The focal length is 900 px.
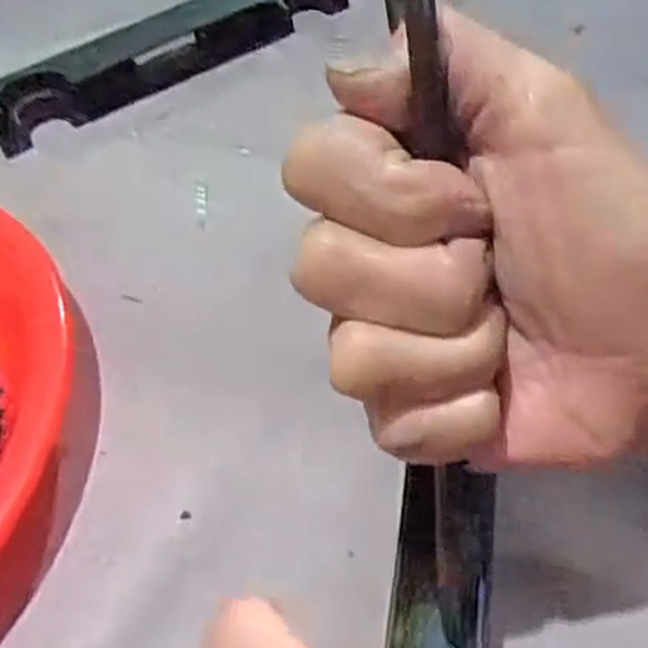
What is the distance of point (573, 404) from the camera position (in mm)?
201

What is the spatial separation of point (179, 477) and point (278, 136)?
17.9 cm

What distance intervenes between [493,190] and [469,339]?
0.032 meters

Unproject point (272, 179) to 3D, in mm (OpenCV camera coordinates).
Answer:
(-22, -63, 397)

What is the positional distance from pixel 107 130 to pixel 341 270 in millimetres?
276

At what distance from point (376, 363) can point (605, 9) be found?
1.117 feet

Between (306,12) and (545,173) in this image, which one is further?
(306,12)

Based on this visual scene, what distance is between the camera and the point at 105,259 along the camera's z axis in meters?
0.372

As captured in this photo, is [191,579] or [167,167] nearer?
[191,579]

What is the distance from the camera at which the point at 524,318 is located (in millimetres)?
198

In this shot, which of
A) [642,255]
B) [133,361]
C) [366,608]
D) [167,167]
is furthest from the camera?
[167,167]

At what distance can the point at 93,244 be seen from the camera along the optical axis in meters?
0.377

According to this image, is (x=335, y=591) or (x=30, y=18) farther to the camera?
(x=30, y=18)

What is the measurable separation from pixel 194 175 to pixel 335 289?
22.4cm

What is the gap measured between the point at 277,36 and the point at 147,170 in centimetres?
11.9

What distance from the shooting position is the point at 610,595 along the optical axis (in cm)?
25.4

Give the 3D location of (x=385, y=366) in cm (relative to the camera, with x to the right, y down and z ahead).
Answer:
(1.3, 0.9, 19.1)

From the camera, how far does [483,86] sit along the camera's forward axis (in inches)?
7.27

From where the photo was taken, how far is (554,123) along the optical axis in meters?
0.183

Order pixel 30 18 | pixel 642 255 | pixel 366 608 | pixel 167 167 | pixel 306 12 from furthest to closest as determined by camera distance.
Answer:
1. pixel 30 18
2. pixel 306 12
3. pixel 167 167
4. pixel 366 608
5. pixel 642 255

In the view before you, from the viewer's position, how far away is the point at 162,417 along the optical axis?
1.044ft

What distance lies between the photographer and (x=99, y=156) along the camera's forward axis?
16.21 inches

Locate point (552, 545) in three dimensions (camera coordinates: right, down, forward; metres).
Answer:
(0.066, 0.064, 0.260)
